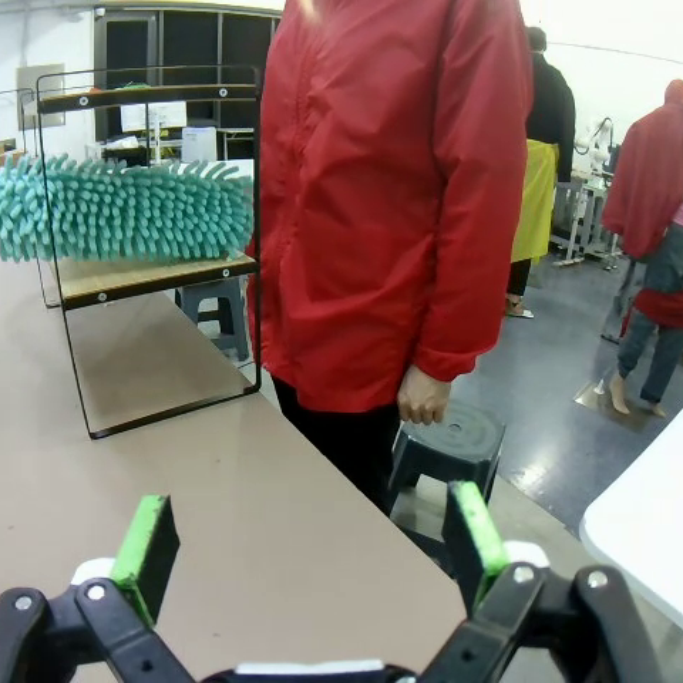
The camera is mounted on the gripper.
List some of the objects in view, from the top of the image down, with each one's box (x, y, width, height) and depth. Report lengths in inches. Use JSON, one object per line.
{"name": "black metal shelf rack", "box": [36, 65, 226, 373], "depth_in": 18.3}
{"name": "gray plastic stool", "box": [388, 401, 117, 172], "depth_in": 48.4}

